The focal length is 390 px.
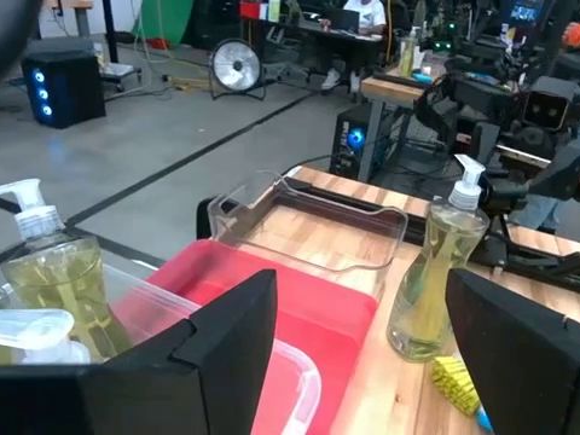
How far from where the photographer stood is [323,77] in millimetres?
4586

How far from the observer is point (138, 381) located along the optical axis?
1.75 inches

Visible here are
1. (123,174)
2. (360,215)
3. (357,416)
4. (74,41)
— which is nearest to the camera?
(357,416)

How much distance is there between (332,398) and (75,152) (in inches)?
114.79

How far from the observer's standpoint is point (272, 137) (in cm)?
335.8

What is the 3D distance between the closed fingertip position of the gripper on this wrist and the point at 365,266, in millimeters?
515

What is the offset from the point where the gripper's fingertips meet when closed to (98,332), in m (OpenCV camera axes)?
(-0.171, 0.071, 0.215)

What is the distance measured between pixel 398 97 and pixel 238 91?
2.669 m

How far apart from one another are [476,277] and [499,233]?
2.090 feet

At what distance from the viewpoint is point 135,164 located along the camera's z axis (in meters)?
2.745

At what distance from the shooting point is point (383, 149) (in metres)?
2.467

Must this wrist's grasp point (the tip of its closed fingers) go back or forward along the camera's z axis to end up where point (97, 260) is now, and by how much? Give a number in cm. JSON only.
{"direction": "forward", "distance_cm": 21.1}

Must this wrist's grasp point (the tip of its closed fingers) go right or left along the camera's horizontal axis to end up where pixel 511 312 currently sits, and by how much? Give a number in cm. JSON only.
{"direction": "right", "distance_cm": 2.3}

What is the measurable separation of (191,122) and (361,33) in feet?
5.924

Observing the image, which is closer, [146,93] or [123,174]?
[123,174]

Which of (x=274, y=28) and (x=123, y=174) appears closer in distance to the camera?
(x=123, y=174)

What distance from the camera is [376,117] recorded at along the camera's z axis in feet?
6.010

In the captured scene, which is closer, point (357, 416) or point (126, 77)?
point (357, 416)

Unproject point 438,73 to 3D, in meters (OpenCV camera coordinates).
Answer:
(0.739, -0.721, 1.887)

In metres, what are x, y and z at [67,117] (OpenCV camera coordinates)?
(-1.692, -0.762, 3.160)

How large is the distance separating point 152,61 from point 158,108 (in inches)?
55.93

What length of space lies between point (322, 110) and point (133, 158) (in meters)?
2.042

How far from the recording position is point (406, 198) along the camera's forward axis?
2.702 feet

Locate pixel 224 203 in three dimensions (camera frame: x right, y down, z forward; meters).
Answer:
(-0.096, -0.021, 0.593)

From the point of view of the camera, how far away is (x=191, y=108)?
3780 millimetres

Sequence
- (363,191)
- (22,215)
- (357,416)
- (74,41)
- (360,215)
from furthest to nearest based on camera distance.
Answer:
1. (74,41)
2. (363,191)
3. (360,215)
4. (357,416)
5. (22,215)

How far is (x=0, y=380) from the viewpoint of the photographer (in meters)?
0.038
